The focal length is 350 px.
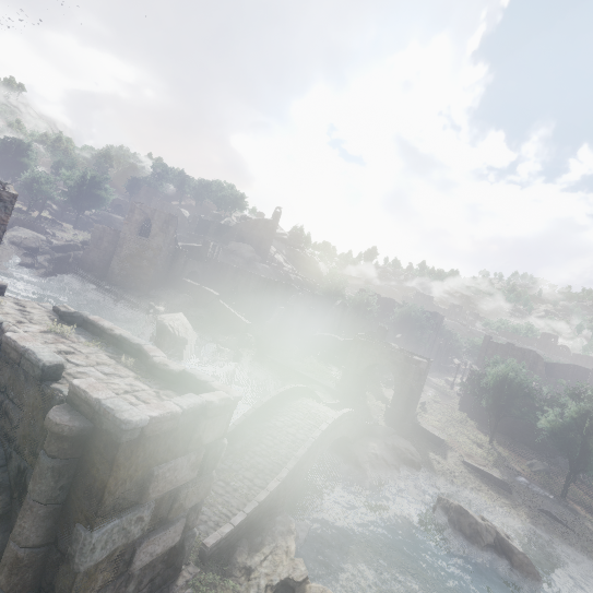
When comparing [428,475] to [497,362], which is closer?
[428,475]

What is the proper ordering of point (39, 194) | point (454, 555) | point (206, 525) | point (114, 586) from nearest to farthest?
point (114, 586)
point (206, 525)
point (454, 555)
point (39, 194)

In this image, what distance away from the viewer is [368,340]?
35043 mm

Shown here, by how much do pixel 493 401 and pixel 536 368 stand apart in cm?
4351

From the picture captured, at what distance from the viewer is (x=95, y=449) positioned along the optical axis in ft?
16.7

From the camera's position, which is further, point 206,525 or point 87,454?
point 206,525

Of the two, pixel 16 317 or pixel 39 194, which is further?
pixel 39 194

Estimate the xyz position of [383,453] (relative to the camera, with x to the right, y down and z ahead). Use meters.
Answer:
(6.46, 11.48, 25.26)

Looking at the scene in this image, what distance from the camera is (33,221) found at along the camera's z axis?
203 ft

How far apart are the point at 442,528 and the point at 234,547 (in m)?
14.6

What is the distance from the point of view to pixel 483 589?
17944 millimetres

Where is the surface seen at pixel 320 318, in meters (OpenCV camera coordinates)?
(4.38, 3.83, 60.13)

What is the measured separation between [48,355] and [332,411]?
64.1 ft

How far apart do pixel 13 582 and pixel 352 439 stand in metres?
21.0

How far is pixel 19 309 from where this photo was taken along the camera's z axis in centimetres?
903

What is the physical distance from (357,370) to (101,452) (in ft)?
104

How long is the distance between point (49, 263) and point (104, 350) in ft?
163

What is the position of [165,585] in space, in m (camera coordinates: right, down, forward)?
(-2.43, 5.44, 6.82)

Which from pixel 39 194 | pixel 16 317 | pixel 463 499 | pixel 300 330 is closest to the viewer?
pixel 16 317

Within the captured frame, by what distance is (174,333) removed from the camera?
35.0 metres

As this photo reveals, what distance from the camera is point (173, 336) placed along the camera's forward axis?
35.0 m

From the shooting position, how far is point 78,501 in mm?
5075

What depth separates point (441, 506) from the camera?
21.9 metres
